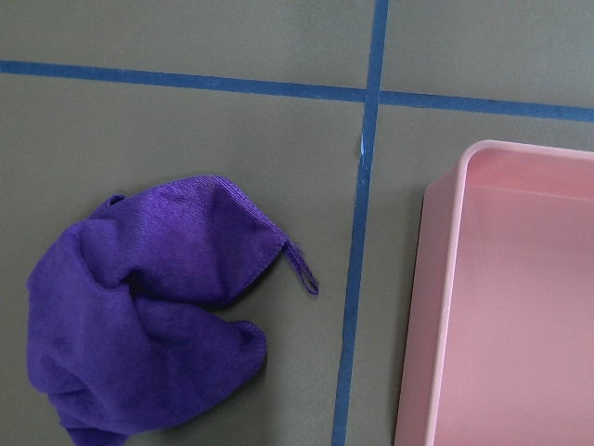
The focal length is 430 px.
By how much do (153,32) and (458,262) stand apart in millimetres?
288

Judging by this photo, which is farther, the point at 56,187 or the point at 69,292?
the point at 56,187

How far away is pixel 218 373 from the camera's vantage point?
0.31m

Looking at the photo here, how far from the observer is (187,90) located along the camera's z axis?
327 mm

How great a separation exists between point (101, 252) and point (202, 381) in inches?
4.53

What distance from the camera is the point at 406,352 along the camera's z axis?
0.31 m

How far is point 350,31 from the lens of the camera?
0.32 meters

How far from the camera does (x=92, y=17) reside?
12.96 inches

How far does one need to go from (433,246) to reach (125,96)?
251 millimetres

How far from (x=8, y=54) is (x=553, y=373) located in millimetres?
478

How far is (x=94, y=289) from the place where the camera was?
0.28 meters

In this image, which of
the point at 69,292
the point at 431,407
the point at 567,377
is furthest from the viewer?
the point at 567,377

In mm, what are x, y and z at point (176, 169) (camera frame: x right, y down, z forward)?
(-93, -40, 328)

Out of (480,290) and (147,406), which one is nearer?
(147,406)

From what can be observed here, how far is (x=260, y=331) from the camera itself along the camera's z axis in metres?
0.32

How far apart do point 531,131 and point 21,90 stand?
0.39m

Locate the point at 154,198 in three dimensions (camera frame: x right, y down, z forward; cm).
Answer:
(-10.2, -1.6, 30.4)

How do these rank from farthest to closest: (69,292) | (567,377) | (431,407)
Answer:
(567,377) → (69,292) → (431,407)

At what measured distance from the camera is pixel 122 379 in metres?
0.28

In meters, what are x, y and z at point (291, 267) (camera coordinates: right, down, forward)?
(-0.005, 0.035, 0.325)

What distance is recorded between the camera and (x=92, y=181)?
0.33 m

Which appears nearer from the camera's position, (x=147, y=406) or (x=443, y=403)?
(x=147, y=406)

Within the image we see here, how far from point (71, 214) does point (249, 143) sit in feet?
0.49
